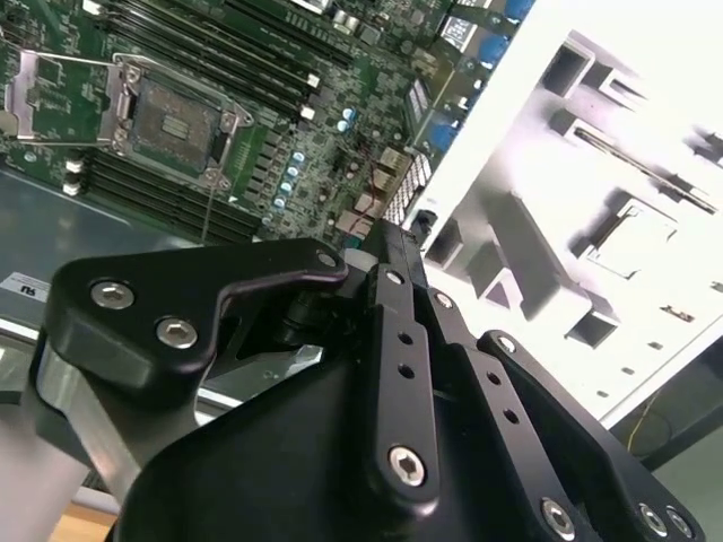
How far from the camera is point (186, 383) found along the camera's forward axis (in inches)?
2.67

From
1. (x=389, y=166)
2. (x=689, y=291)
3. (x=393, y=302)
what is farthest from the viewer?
(x=689, y=291)

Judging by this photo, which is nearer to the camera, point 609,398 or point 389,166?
point 389,166

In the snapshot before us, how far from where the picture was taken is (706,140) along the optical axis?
33.5 cm

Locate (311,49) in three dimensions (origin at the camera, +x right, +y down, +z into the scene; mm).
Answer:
(-33, -148, 300)

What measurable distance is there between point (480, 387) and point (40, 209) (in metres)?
0.370

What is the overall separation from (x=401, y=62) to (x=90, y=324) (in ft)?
0.949

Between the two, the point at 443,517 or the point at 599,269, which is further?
the point at 599,269

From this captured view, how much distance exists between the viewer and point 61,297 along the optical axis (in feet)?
0.220

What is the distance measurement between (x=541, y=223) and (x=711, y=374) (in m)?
1.630

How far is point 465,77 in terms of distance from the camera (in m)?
0.204

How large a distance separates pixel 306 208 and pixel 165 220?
0.120 meters

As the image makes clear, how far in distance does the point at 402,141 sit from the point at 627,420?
1.782 m

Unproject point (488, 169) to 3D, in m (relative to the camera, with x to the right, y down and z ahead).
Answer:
(0.102, -0.079, 0.355)

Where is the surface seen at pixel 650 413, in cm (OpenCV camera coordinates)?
(108.6, 54.3, 165.4)

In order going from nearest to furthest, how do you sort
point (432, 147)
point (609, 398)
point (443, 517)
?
point (443, 517) → point (432, 147) → point (609, 398)

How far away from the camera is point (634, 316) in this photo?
43.3cm

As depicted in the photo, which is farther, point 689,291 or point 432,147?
point 689,291

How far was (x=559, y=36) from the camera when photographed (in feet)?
0.524

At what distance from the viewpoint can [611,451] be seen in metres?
0.088

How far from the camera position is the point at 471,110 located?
175mm

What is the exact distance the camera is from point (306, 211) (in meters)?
0.366
